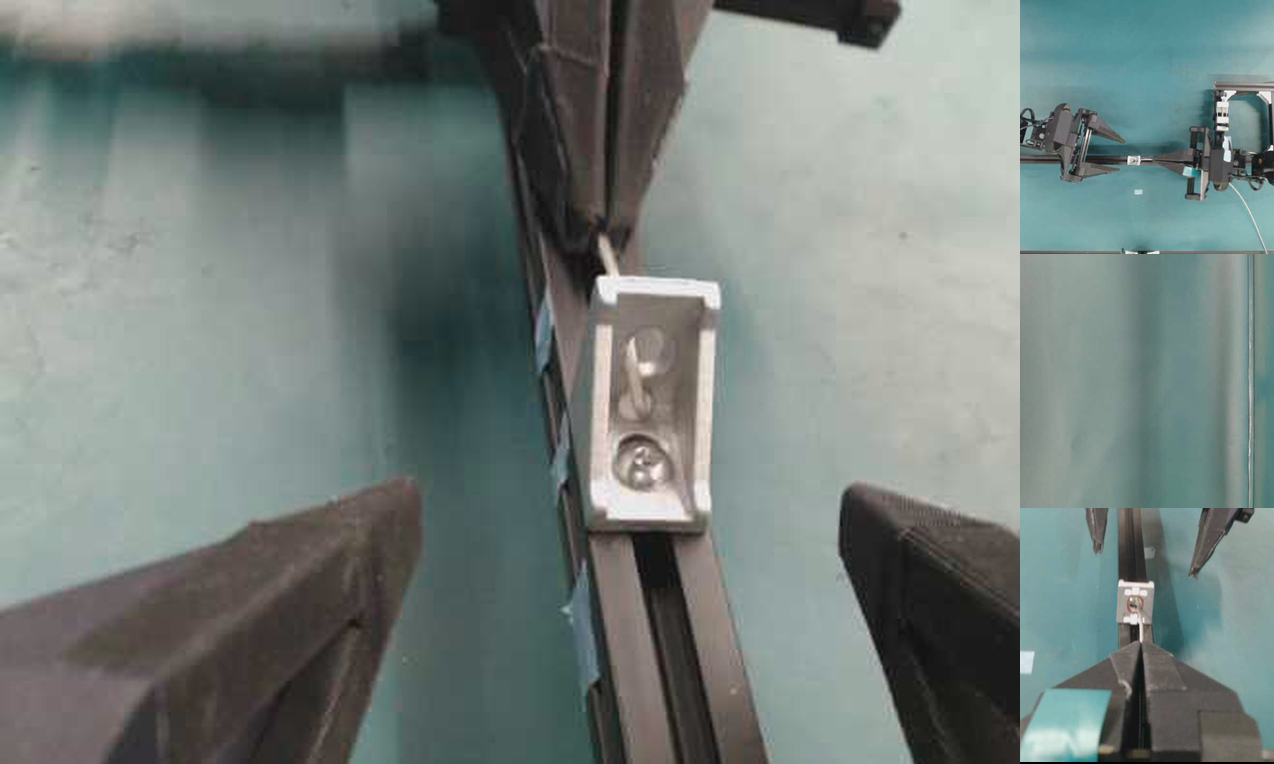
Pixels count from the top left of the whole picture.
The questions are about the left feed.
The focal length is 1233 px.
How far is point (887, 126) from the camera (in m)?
0.339
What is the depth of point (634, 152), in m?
0.215
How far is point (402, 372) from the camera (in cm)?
25.1
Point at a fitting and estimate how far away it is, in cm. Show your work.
Position in the image: (659, 417)
Edges: (635, 529), (647, 279)
Size in pixels = √((647 − 635)² + (529 − 279)²) = 250 px
True size ≈ 3.7 cm
Depth = focal length × true size ÷ size in pixels = 1233 × 3.7 ÷ 250 = 18.2 cm
